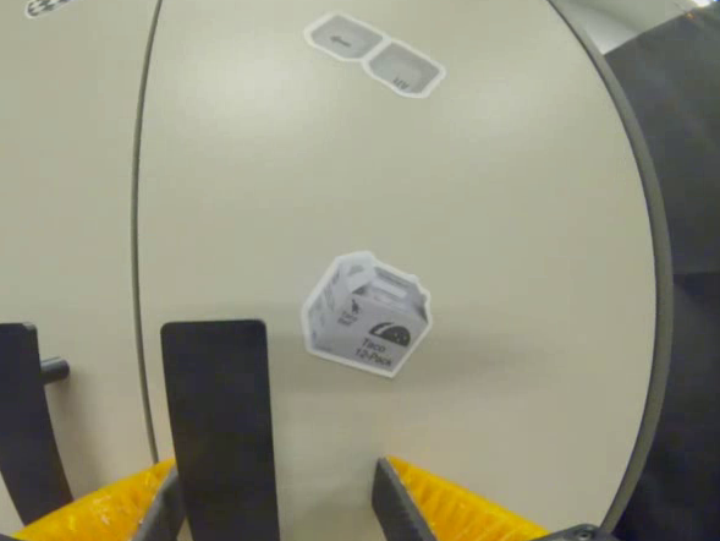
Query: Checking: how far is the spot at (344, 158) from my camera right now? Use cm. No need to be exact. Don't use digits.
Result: fifteen centimetres
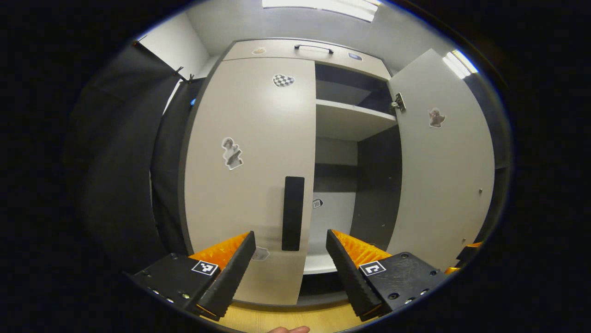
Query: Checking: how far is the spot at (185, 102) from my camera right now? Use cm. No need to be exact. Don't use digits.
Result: sixty-four centimetres
